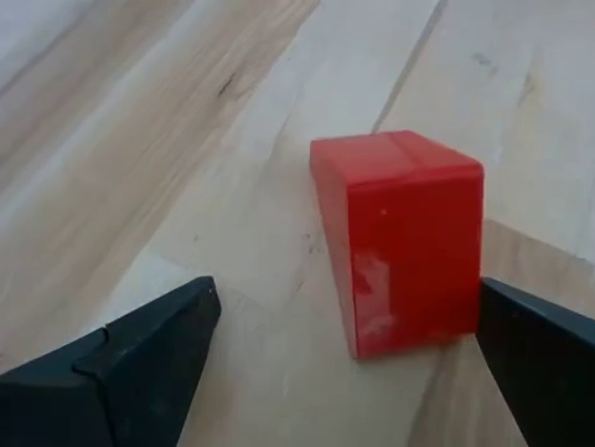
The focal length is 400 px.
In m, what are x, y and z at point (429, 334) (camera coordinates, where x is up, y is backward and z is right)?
(-0.026, -0.093, 0.031)

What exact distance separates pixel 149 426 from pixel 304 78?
10.6 cm

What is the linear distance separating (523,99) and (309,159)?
0.243ft

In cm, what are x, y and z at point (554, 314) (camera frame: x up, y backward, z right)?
(-1.8, -7.8, 5.2)

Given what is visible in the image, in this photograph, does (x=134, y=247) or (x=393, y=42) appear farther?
(x=393, y=42)

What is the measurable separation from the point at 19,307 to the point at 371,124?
0.355 feet

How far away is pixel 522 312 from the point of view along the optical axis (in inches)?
3.26

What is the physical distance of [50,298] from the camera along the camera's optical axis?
103mm

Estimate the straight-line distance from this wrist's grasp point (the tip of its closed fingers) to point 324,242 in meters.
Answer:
0.016

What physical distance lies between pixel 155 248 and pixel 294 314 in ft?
0.134

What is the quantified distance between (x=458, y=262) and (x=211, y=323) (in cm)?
6.1

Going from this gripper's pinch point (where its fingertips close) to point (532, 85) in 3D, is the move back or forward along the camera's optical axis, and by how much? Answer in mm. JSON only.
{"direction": "forward", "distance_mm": 22}

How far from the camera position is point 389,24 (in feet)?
0.460

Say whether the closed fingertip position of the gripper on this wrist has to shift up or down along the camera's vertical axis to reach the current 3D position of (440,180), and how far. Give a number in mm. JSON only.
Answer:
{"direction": "up", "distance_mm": 29}

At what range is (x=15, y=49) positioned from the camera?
13.4 centimetres

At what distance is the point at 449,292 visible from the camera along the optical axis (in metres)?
0.091

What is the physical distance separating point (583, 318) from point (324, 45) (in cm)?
11.0

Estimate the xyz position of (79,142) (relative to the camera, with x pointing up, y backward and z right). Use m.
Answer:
(0.024, -0.121, -0.064)

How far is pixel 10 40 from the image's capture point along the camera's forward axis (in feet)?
0.444

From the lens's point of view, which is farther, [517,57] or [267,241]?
[517,57]

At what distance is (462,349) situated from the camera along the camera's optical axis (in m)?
0.098

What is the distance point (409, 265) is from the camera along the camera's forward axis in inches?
3.44

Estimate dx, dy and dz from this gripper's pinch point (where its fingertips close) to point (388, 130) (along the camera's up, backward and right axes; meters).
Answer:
(0.048, -0.014, 0.014)

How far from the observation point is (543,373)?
7.7 cm

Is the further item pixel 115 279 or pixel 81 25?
pixel 81 25
